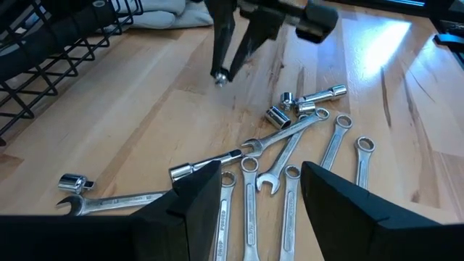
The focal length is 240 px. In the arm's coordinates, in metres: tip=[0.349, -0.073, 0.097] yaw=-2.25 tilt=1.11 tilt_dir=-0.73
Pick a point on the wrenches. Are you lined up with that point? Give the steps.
Wrenches: at (290, 167)
Spot straight below the gripper: (235, 246)
Gap right in the picture ≈ 0.054 m
Gap up in the picture ≈ 0.073 m
Picture right, in the arm's axes = (cos(yaw), sin(yaw)) = (cos(-2.25), sin(-2.25)) = (-0.628, -0.778)
Picture up, in the arm's axes = (-sin(yaw), cos(yaw)) = (0.778, -0.628)
Move = gap right × picture right + gap up × picture up = 0.054 × (-0.628, -0.778) + 0.073 × (0.778, -0.628) = (0.023, -0.088) m
Goal = tip + move = (0.349, -0.073) + (0.023, -0.088) = (0.372, -0.161) m
Distance to move = √(0.023² + (-0.088)²) = 0.091 m
Lined up (within 0.02 m)? 0.091 ≥ 0.02, so no
